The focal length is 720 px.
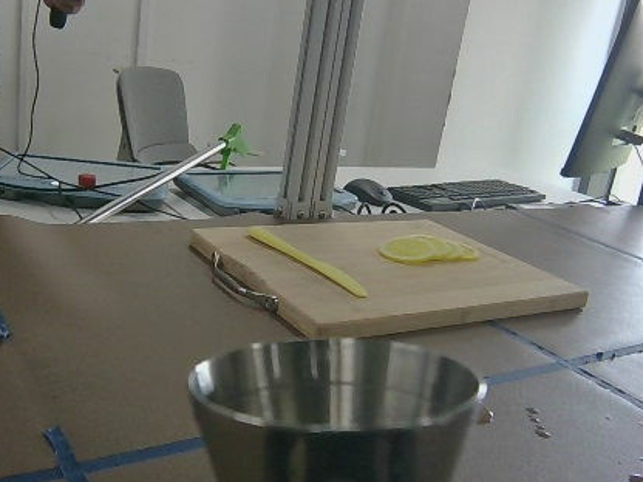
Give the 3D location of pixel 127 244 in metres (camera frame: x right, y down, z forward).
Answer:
(-0.190, 0.004, 0.694)

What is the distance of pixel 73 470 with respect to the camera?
14.16 inches

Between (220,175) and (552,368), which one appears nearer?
(552,368)

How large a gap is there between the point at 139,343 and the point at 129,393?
6.9 centimetres

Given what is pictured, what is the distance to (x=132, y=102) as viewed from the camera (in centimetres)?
207.3

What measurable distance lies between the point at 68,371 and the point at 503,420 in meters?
0.286

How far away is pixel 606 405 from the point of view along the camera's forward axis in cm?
53.3

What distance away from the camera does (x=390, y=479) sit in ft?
0.561

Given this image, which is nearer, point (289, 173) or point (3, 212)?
point (289, 173)

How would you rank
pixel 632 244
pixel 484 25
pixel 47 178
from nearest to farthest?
1. pixel 632 244
2. pixel 47 178
3. pixel 484 25

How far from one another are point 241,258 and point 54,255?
6.66 inches

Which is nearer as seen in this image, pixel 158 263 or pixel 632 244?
pixel 158 263

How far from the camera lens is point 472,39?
2664 millimetres

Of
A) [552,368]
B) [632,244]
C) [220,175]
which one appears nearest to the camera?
[552,368]

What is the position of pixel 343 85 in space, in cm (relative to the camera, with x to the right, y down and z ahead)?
(2.5, -17.7, 82.6)

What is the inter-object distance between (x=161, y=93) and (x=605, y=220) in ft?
4.888

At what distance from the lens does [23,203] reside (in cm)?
110.6

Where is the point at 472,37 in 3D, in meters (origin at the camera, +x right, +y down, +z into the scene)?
(0.545, -0.738, 2.662)

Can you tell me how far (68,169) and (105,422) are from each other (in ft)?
2.997

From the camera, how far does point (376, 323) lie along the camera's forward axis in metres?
0.574

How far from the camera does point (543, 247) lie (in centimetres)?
93.3

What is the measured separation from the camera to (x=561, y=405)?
1.710 ft

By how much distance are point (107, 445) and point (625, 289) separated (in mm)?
624
